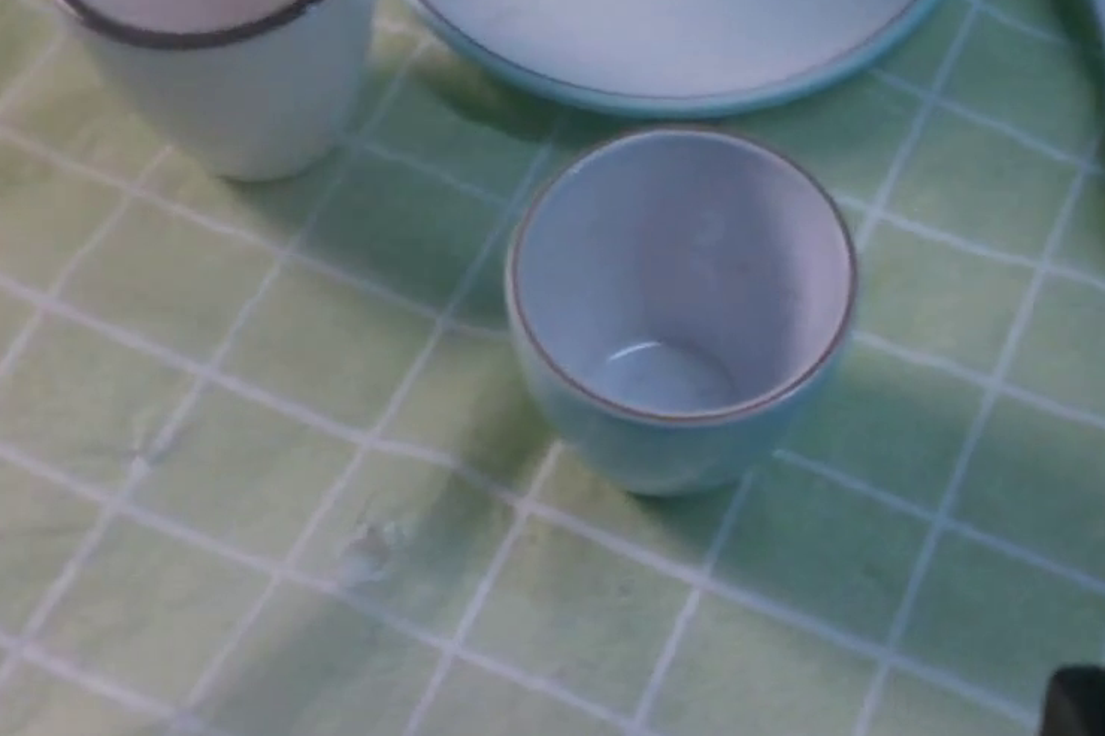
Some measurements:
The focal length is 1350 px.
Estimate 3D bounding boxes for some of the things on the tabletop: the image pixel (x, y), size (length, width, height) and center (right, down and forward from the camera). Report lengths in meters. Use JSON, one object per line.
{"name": "light blue cup", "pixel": [677, 297], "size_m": [0.072, 0.070, 0.075], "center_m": [0.029, -0.003, 0.315]}

